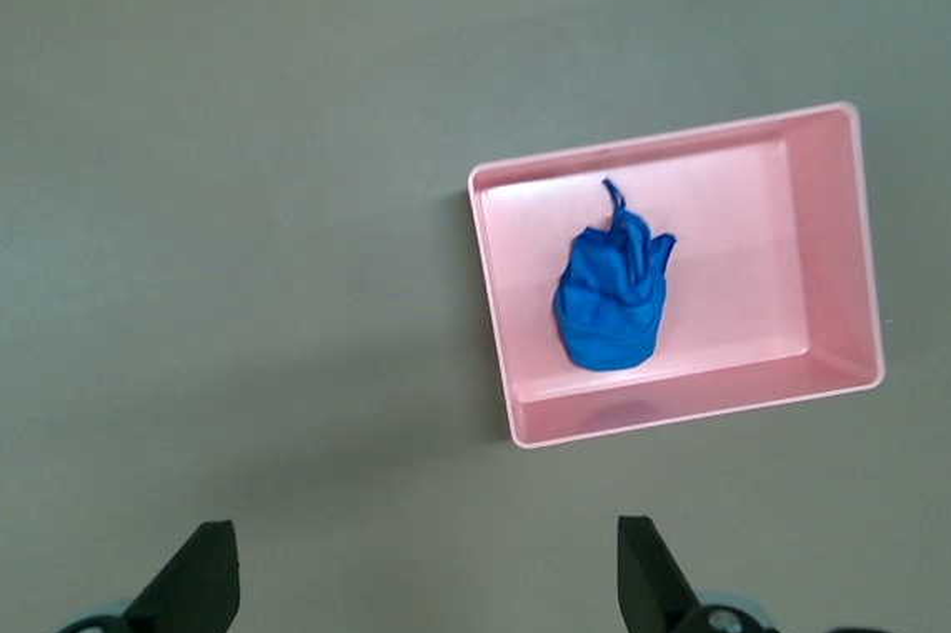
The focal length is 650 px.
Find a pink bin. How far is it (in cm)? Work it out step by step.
Position in the image: (760, 197)
Endpoints: (491, 308), (868, 244)
Size in pixels = sqrt((868 - 491)^2 + (308 - 244)^2) = 382 px
Actual size ≈ 33.1 cm
Depth = focal length * actual size / size in pixels = 650 * 33.1 / 382 = 56.3 cm
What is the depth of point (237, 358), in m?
0.635
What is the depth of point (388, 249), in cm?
62.3
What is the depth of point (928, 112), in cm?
61.1
